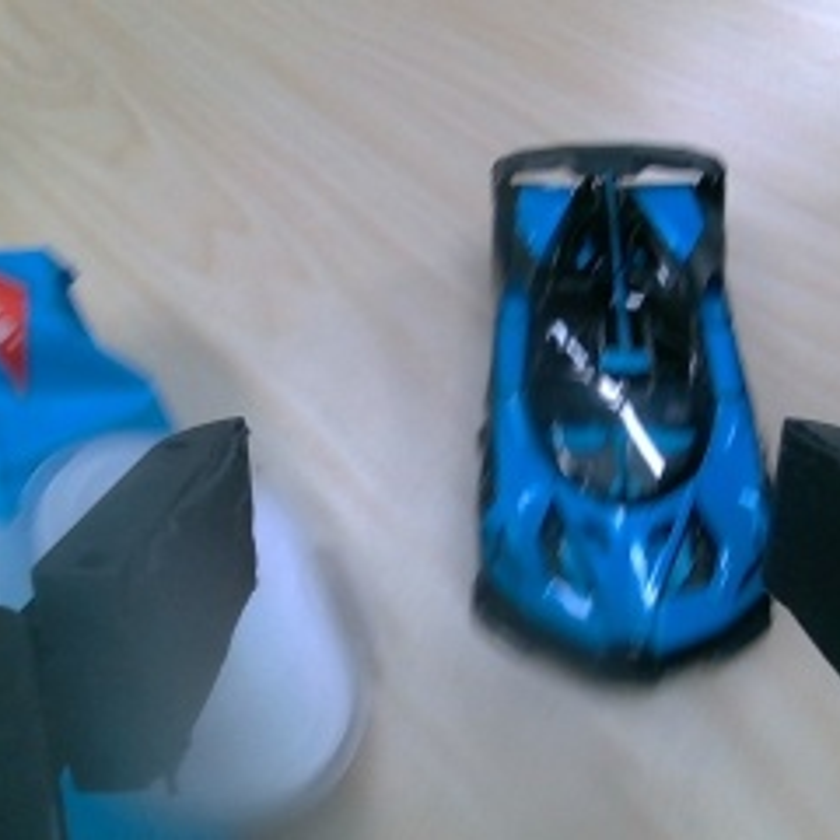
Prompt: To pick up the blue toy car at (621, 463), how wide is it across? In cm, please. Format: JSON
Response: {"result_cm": 6.1}

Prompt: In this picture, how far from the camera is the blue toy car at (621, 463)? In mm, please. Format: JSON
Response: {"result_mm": 171}

